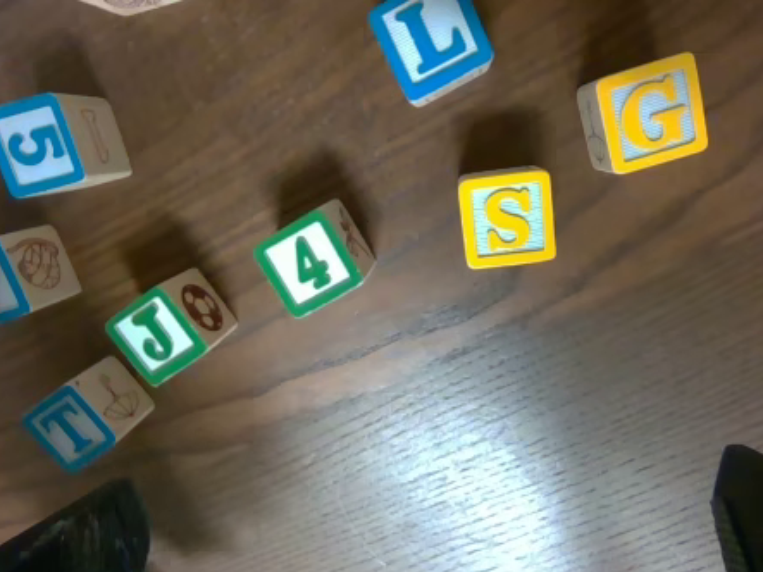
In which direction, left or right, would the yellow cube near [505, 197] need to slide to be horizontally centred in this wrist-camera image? left
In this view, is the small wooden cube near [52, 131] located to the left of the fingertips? yes
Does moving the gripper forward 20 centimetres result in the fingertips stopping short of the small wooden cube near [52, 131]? no
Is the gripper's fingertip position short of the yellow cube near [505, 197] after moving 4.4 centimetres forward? yes
